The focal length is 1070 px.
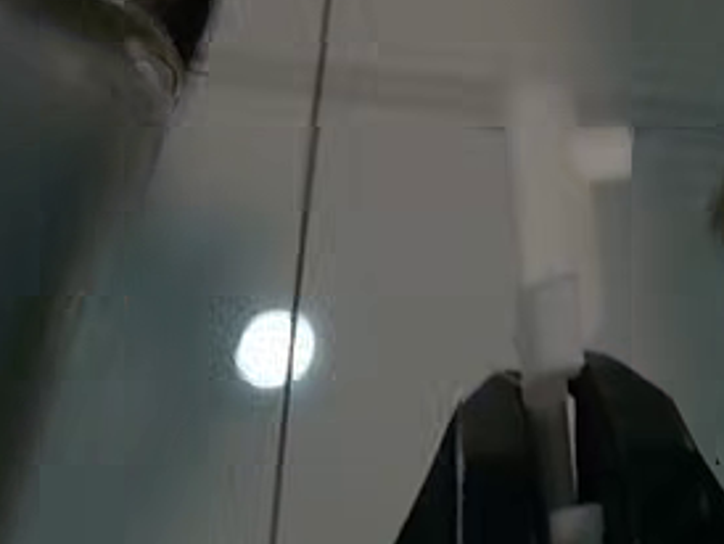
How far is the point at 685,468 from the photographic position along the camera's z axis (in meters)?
0.082

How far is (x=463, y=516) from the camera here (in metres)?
0.081

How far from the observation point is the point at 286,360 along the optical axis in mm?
706

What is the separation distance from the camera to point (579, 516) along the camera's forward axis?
0.273 ft

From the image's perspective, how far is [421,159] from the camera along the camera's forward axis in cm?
67.0

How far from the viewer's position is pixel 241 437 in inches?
27.91

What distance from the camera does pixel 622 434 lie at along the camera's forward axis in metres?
0.084

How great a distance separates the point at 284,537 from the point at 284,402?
9.7 cm

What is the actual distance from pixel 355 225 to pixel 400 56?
4.31 inches

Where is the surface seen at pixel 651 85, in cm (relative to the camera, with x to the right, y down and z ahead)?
(18.7, -12.0, 67.1)

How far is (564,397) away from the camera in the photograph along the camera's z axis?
0.314 feet

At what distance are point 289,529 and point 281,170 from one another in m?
0.246

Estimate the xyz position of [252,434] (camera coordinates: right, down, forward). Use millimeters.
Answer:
(-70, 106, 708)
